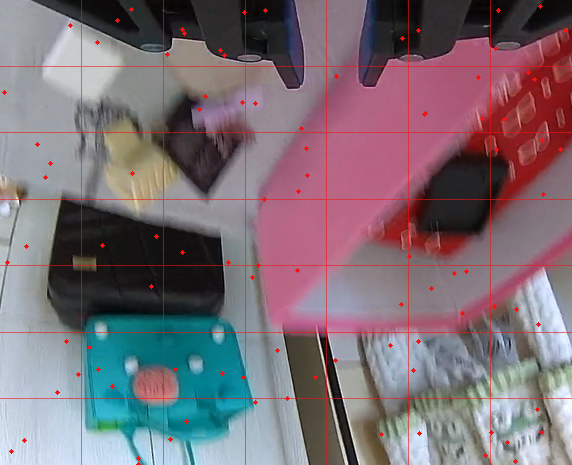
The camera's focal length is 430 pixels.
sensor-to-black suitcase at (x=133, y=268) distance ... 79.9 centimeters.
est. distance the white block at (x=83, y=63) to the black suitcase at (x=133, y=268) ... 62.9 centimeters.
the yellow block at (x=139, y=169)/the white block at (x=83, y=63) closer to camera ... The white block.
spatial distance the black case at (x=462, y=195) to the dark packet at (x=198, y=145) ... 21.7 centimeters.
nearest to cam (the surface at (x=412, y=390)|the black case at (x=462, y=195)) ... The black case at (x=462, y=195).
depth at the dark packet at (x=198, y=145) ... 27.5 centimeters.
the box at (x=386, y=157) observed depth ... 21.6 centimeters.
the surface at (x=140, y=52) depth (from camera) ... 24.0 centimeters.
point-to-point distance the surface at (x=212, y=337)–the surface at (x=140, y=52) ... 67.7 centimeters.
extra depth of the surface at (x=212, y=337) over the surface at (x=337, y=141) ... 57.7 centimeters.
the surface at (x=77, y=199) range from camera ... 83.1 centimeters.
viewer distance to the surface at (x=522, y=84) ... 26.7 centimeters.
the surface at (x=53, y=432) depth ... 74.9 centimeters.
